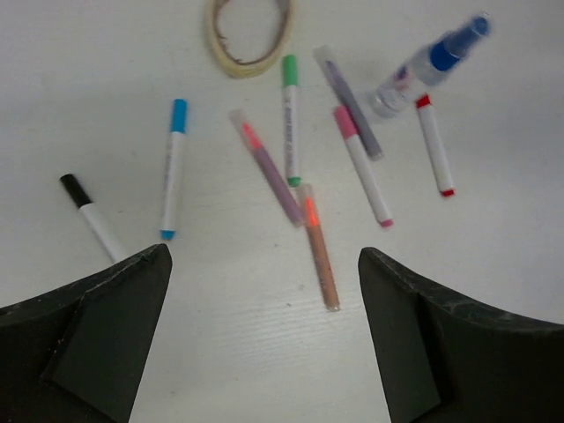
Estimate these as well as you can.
Verify: width of the blue-capped bottle near (429, 66) > 6.1 cm? Reply YES or NO.
NO
Please identify which of the blue-capped bottle near (429, 66) and the grey-purple pen near (238, 116) is nearest the camera.
The blue-capped bottle
